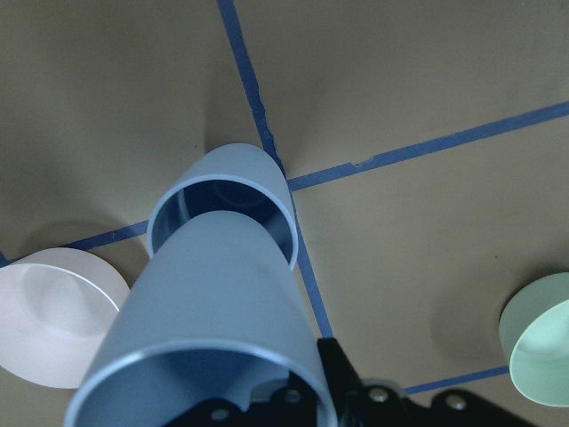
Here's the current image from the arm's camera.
Can you tell how far point 331,400 is from the camera, in m? Just the number.
0.12
What's the spatial distance between point 331,400 and point 190,174, in m? Just the number.
0.13
Let me know the depth of point 241,202. In m, please. Just the number.
0.30
